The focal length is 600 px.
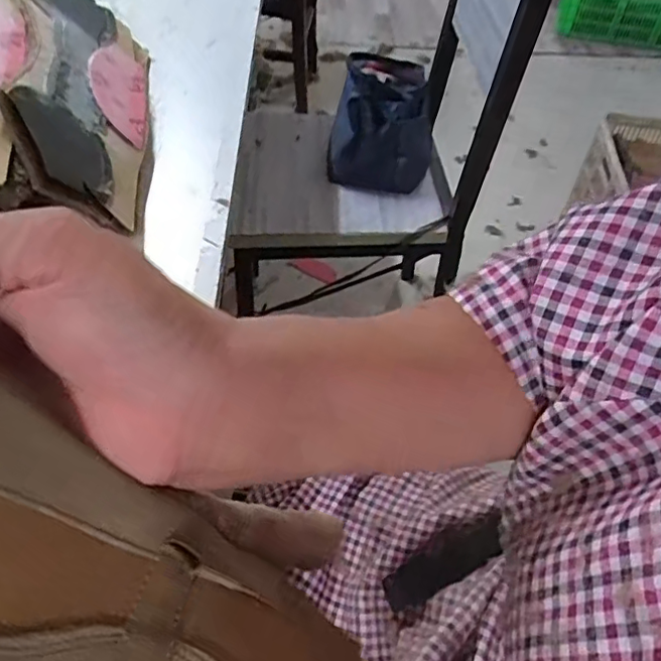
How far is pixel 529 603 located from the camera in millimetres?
266

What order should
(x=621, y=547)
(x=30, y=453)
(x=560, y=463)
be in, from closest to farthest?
1. (x=30, y=453)
2. (x=621, y=547)
3. (x=560, y=463)

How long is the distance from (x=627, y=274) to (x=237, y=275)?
808 millimetres

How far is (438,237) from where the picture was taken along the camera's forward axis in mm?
993

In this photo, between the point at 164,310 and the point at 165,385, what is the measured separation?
0.070 feet

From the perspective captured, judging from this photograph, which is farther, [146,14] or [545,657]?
[146,14]

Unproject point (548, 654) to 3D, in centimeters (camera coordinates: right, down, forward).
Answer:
(8.9, 13.2, 24.5)

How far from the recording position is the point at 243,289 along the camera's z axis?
1.05m

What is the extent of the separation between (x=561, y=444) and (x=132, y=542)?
0.19 m

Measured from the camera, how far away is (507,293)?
29.6 cm

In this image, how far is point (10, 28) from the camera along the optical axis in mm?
528

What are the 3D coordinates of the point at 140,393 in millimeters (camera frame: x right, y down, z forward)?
(-54, 18, 172)

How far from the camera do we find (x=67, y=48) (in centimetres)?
55.0

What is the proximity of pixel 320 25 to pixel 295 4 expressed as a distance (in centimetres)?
64.1

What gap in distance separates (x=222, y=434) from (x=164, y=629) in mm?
64

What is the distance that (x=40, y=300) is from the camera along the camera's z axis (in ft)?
0.52

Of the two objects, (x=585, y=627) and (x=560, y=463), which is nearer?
(x=585, y=627)

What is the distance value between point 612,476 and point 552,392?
44 mm

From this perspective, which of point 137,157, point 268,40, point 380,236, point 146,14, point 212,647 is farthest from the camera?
point 268,40

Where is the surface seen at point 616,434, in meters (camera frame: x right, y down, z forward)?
(0.123, 0.045, 0.258)

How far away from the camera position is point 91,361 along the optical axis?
0.17 m

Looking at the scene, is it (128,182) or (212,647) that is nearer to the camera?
(212,647)

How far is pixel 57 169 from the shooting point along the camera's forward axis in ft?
1.44
